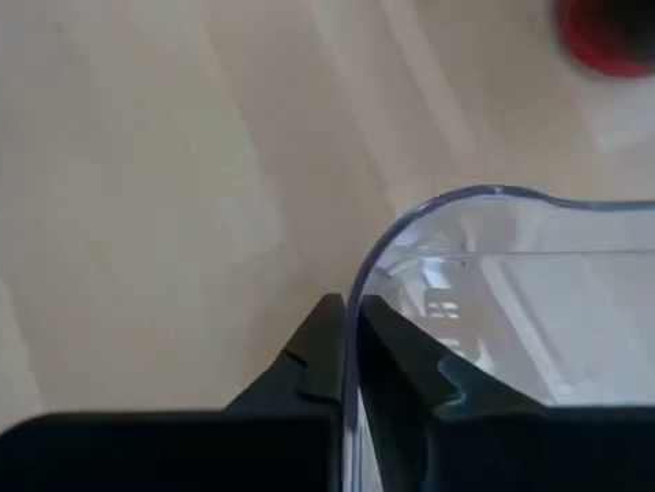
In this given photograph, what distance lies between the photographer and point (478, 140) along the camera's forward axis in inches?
8.37

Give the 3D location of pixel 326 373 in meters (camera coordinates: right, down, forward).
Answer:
(0.000, 0.019, 0.068)

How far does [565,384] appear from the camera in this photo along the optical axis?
198 mm

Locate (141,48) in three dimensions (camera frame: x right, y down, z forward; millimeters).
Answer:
(-97, -103, 231)

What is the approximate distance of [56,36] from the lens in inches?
9.30

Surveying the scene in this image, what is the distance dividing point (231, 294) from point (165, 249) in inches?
1.59

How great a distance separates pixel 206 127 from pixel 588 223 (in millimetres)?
187

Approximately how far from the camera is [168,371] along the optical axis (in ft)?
0.703

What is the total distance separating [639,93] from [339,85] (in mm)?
138

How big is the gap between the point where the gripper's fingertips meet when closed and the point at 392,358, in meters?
0.036

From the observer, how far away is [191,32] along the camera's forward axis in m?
0.230

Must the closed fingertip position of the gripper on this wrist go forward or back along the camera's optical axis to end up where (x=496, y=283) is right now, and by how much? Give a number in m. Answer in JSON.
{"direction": "forward", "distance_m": 0.096}

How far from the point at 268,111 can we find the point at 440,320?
0.425 ft

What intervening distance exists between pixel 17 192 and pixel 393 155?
196 millimetres

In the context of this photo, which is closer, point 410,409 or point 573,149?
point 410,409

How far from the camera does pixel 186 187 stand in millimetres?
222

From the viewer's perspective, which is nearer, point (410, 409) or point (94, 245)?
point (410, 409)

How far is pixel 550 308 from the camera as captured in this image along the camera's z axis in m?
0.203

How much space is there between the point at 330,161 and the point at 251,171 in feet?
0.128

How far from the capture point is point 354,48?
222 mm

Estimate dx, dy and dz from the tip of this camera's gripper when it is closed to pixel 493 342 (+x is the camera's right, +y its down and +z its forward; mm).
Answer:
(66, 23, 91)

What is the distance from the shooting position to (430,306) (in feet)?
0.667

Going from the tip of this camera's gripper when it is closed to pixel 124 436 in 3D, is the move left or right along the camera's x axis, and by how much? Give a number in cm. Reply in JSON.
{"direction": "left", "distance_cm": 2.4}

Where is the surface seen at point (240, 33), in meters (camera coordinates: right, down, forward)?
(-0.044, -0.108, 0.228)

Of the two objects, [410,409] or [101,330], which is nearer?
[410,409]
